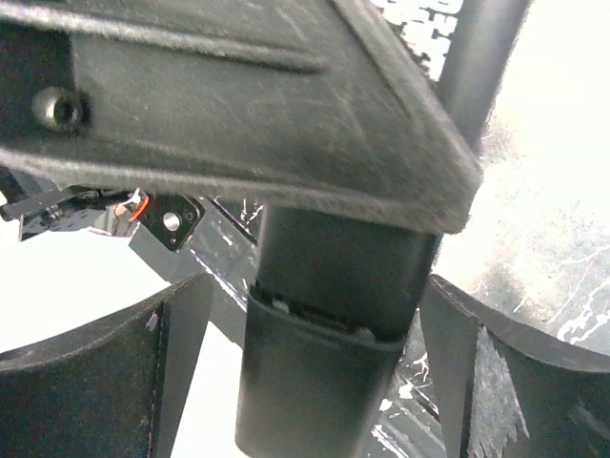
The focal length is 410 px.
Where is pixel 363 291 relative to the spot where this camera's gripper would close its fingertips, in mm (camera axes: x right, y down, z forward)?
(10, -6, -62)

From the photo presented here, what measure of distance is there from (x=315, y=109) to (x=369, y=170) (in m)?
0.013

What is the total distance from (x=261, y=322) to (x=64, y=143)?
0.055 m

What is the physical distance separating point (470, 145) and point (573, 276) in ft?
1.049

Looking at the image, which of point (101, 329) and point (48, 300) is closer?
point (101, 329)

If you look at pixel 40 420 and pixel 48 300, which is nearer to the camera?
pixel 40 420

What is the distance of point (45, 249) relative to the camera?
57.5 cm

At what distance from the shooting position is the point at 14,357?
0.263 ft

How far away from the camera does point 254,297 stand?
0.330ft

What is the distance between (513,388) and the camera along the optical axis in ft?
0.234

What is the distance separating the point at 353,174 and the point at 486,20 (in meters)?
0.032

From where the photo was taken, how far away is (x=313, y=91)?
0.066m

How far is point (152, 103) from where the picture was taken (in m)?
0.072

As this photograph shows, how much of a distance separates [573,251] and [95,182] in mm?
353

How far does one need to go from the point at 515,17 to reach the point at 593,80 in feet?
0.938

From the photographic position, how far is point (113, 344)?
8.7cm

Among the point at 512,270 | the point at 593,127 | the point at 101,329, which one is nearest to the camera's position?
the point at 101,329

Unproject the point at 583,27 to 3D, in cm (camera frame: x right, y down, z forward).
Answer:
(19.5, -14.1, 27.4)

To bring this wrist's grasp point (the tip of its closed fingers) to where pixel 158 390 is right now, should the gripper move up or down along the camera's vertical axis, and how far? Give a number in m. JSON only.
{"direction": "down", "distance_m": 0.022}

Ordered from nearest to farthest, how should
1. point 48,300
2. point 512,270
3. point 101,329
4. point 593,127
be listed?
point 101,329 → point 593,127 → point 512,270 → point 48,300

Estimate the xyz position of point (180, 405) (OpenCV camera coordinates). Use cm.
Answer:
(-3.7, 5.3, 12.5)

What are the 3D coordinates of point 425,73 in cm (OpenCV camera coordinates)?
(2.0, -2.5, 6.6)

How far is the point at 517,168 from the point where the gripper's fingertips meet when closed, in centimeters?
24.5

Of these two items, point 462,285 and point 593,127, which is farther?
point 462,285

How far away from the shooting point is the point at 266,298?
0.324 ft

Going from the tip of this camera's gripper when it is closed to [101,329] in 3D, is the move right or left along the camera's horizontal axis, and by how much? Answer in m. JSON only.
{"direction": "left", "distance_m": 0.048}

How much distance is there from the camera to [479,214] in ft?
1.108
